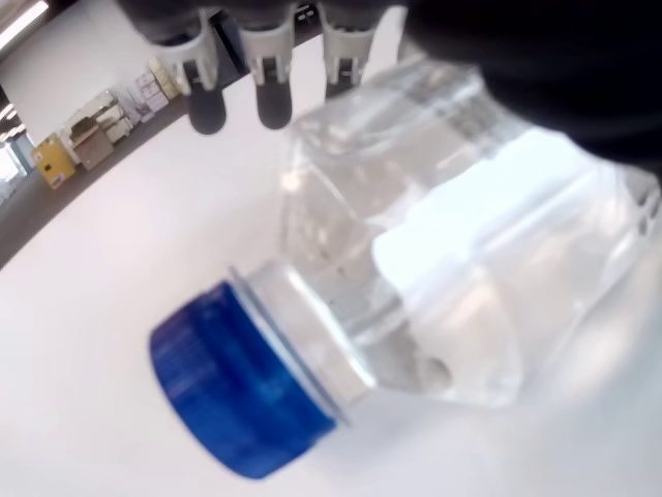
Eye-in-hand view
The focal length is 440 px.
1. Depth to the spot at (29,246), please.
[A] 0.55 m [B] 1.15 m [C] 0.38 m [D] 0.80 m
C
2. Tell me how far into the scene the spot at (72,31) sits, measured from the camera.
[A] 12.26 m [B] 7.57 m [C] 2.88 m [D] 4.67 m
D
3. Camera distance of the spot at (93,48)?
[A] 1.63 m [B] 8.98 m [C] 5.09 m [D] 2.88 m
C
4. I'm wondering how far the spot at (93,48) is from the spot at (29,246).
[A] 6.45 m [B] 3.65 m
A
